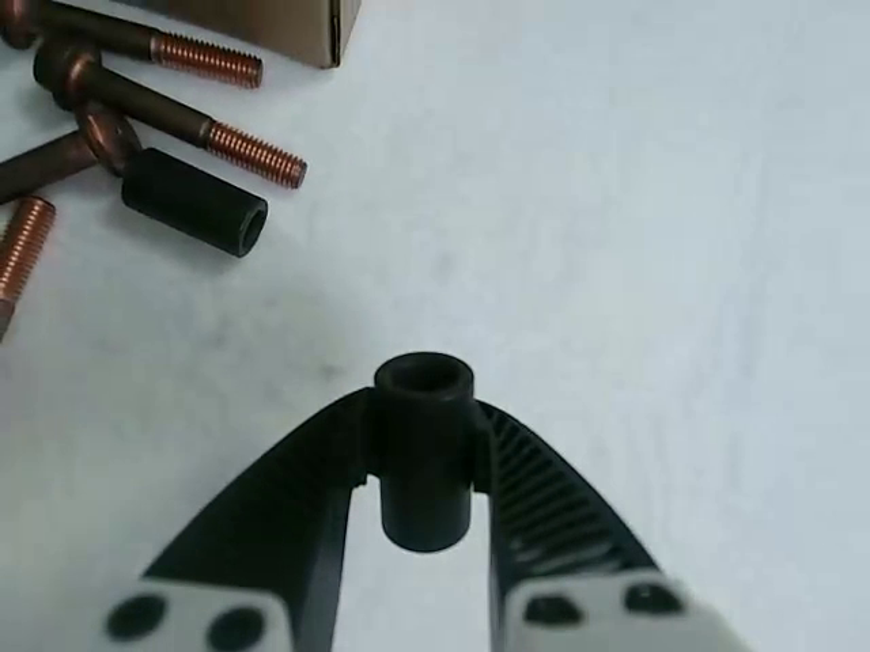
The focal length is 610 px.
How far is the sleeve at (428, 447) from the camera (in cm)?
12.2
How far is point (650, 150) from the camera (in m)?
0.196
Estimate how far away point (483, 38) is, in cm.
19.3
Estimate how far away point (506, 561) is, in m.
0.085
